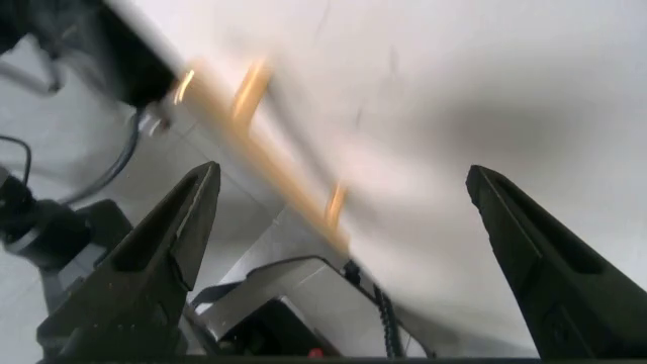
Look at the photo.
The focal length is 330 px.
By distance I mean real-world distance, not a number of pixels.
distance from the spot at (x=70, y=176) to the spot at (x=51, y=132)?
roughly 93 mm

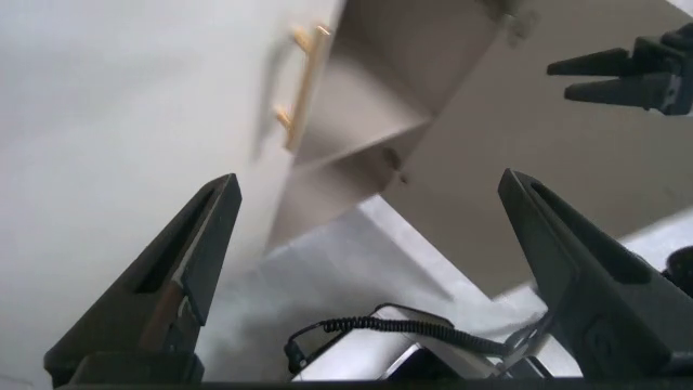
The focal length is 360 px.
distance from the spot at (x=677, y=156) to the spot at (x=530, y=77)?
roughly 250 mm

